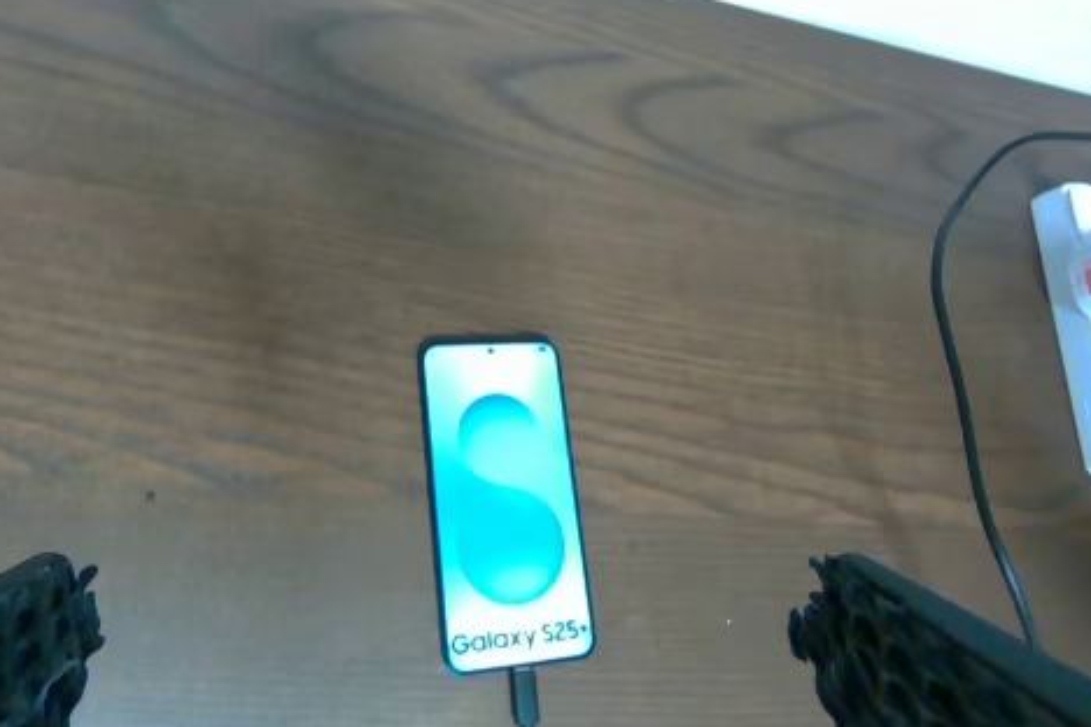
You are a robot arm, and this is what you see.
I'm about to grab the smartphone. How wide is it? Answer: The estimated width of the smartphone is 72 mm.
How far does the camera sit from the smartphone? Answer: The camera's distance to the smartphone comes out to 365 mm.
